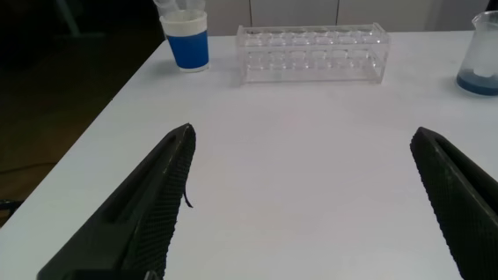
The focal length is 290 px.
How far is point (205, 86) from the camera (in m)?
0.473
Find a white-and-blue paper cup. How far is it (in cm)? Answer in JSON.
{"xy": [185, 23], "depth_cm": 45.4}
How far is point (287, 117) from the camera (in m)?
0.398
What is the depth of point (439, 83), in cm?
46.5
